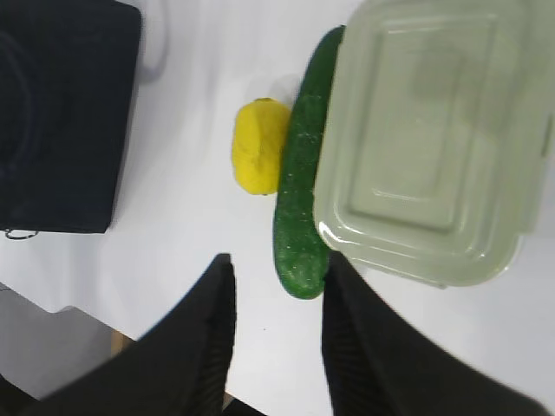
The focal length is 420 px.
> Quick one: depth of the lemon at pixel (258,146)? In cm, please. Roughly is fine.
about 28 centimetres
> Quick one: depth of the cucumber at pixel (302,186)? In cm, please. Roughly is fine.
about 27 centimetres
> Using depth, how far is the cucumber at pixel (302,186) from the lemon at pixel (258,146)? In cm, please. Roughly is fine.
about 4 centimetres
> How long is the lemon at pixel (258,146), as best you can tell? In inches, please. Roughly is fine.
about 3 inches
